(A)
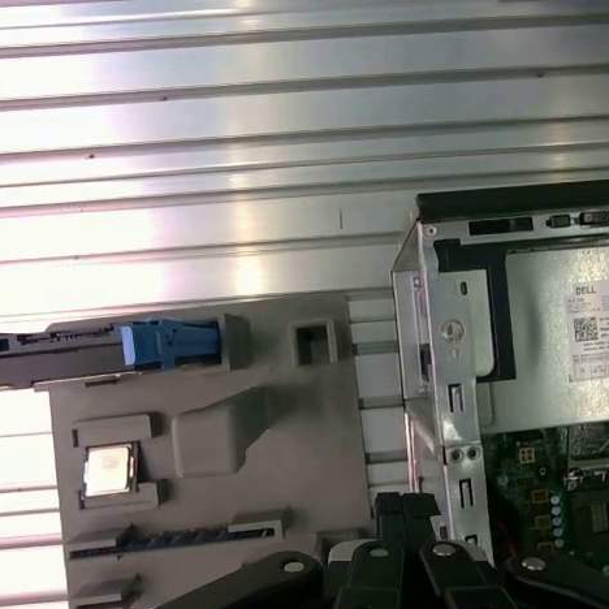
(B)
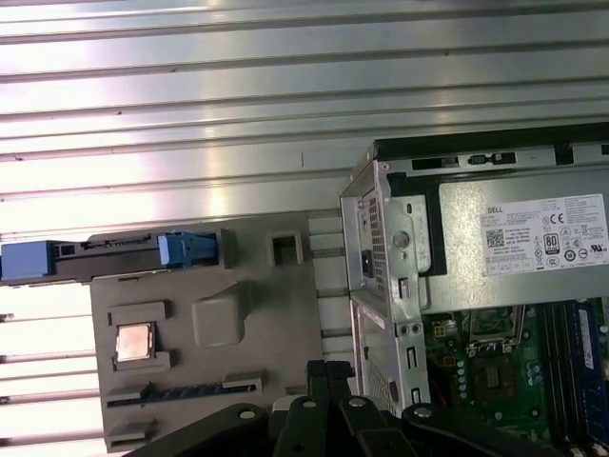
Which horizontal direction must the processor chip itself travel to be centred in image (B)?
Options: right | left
right
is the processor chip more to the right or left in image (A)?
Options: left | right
left
